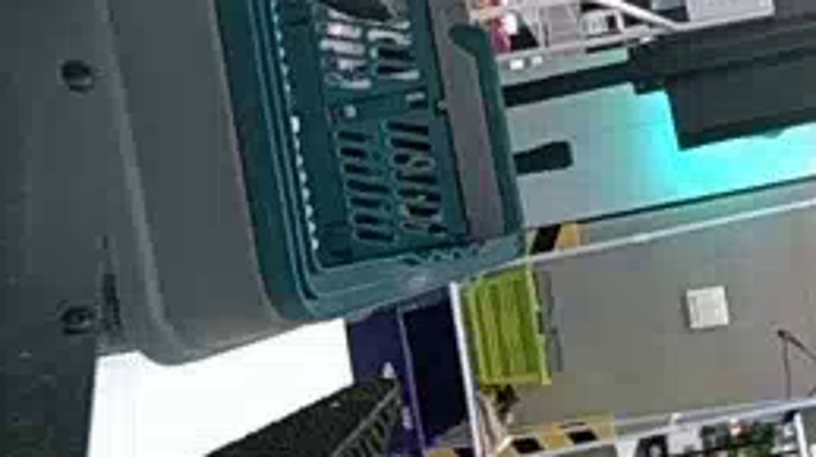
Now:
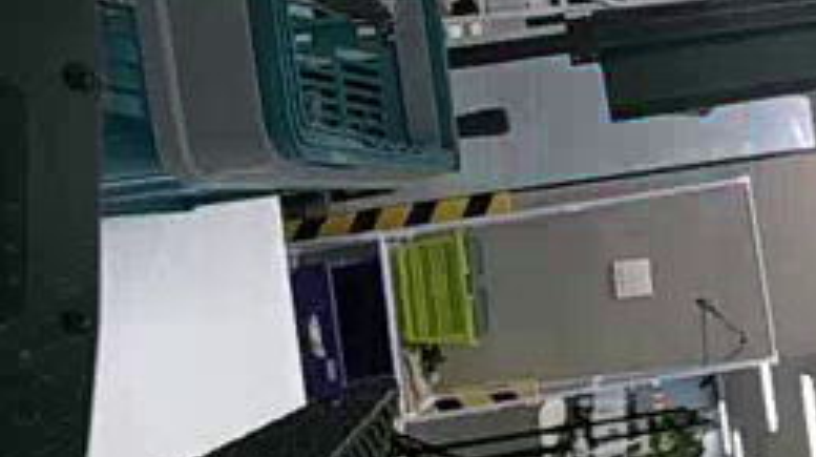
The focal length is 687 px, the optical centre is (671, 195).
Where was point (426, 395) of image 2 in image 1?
[502, 436]
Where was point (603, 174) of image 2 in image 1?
[671, 201]
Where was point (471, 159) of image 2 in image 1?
[535, 194]
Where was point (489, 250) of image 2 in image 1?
[557, 286]
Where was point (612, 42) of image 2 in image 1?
[677, 67]
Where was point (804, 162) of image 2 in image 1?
out of view
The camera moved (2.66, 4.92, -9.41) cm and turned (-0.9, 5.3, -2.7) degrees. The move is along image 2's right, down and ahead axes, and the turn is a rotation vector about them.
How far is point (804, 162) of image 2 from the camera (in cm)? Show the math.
Same point in image 1: out of view, so can't triangulate
Depth ≈ 238.7 cm
